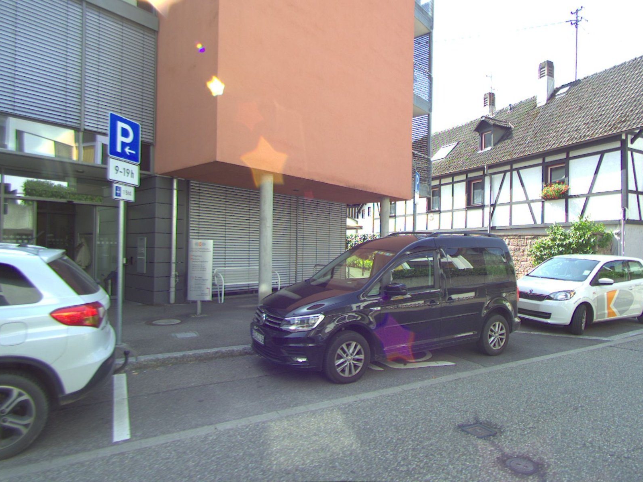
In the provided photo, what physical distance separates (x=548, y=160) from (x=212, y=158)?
13.6 m

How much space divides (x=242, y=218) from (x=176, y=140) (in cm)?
317

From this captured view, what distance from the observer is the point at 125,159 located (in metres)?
6.11

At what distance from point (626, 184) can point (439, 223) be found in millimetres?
8966

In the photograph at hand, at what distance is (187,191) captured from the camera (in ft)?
33.4

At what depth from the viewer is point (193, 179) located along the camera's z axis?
10236 mm

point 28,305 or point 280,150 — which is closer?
point 28,305

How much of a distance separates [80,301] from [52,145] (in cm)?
614

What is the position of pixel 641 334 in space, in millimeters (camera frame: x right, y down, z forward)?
(6134, 1728, 7237)

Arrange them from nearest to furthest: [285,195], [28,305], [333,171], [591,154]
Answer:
[28,305]
[333,171]
[285,195]
[591,154]

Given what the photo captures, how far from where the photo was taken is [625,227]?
13078 millimetres

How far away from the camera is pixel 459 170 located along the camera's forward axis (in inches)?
761

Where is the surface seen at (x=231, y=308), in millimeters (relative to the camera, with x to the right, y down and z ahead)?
(-1979, 1437, 8847)

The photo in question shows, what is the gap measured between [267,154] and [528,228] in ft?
40.8

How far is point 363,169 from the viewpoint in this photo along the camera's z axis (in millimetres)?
11256

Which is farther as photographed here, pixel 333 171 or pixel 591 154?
pixel 591 154

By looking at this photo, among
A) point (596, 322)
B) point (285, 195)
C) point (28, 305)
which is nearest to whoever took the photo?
point (28, 305)

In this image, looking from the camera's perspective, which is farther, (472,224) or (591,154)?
(472,224)

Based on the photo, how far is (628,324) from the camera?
26.1 ft

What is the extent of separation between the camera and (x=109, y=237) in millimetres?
11421

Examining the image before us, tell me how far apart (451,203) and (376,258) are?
14811 mm

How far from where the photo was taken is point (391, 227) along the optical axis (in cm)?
2497

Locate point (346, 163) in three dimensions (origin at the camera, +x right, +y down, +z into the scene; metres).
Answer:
(0.69, -2.02, 10.71)
